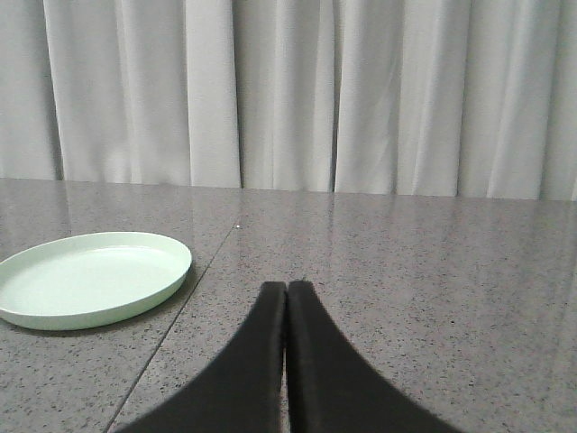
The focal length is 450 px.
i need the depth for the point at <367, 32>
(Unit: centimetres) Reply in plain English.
The point at <367, 32> sits about 72.7cm away.
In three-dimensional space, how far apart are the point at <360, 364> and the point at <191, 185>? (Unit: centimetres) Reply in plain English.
I'd say 75.9cm.
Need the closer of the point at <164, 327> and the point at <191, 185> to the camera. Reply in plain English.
Closer: the point at <164, 327>
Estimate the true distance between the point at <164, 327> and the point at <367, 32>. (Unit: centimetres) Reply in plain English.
roughly 57.1cm
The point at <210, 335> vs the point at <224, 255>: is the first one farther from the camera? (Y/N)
N
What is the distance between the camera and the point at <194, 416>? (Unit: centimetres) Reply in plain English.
Approximately 6.0cm.
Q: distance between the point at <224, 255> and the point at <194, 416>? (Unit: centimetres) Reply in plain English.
They're about 45.6cm apart.
